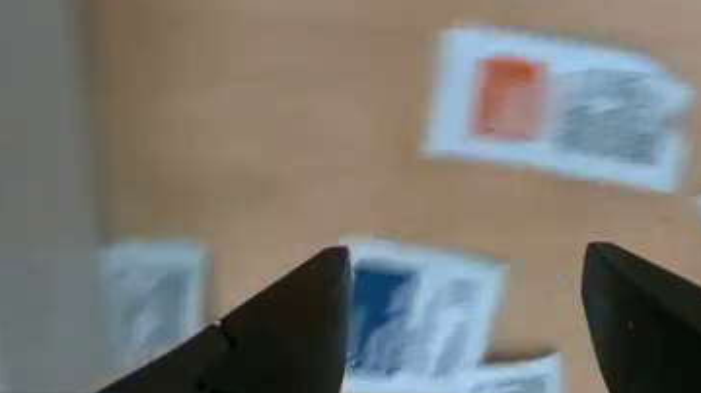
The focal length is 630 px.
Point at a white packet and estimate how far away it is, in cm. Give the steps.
Location: (559, 106)
Edges: (437, 88), (678, 124)
Size in pixels = √((678 - 437)² + (124 - 88)²) = 244 px
Real size ≈ 6.0 cm
Depth = focal length × real size / size in pixels = 630 × 6.0 / 244 = 15.5 cm
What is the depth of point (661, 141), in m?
0.156
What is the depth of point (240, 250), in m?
0.177
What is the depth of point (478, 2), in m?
0.148
